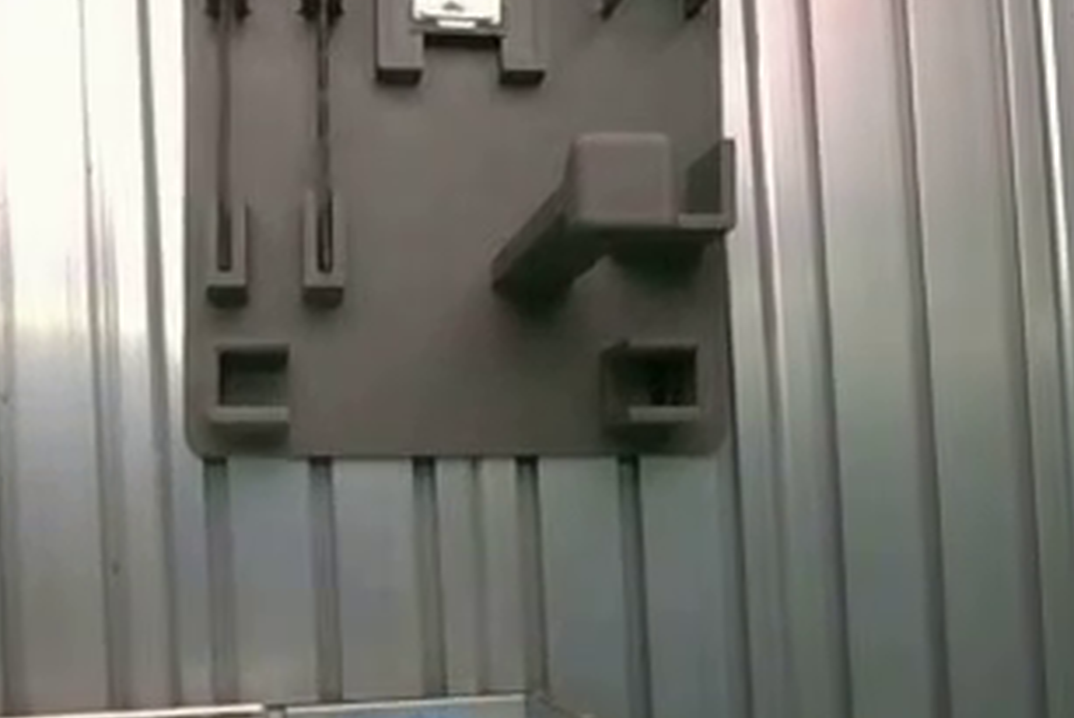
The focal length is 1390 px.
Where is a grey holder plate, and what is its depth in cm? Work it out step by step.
Location: (463, 159)
Edges: (189, 175), (728, 171)
Apparent span = √((728 - 189)² + (175 - 171)²) = 539 px
Physical span ≈ 20.0 cm
Depth = focal length · physical span / apparent span = 1390 · 20.0 / 539 = 51.6 cm
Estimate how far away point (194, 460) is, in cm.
53.0
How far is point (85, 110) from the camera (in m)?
0.534
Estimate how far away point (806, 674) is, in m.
0.537
